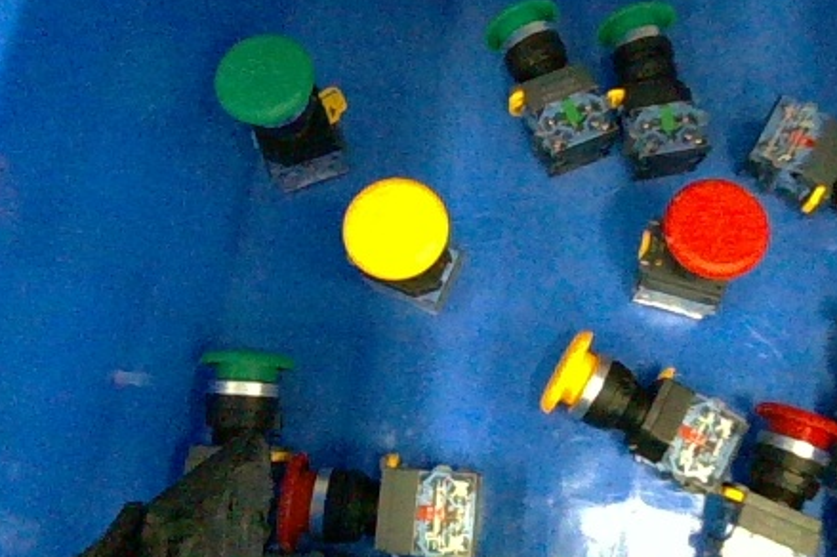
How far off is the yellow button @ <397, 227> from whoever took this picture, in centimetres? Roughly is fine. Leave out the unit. 27
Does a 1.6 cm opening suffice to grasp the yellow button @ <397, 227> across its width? No.
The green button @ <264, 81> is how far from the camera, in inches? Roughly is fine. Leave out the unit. 11
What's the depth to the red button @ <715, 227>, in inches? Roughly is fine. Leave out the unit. 11
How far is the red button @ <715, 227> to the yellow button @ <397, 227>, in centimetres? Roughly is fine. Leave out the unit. 11
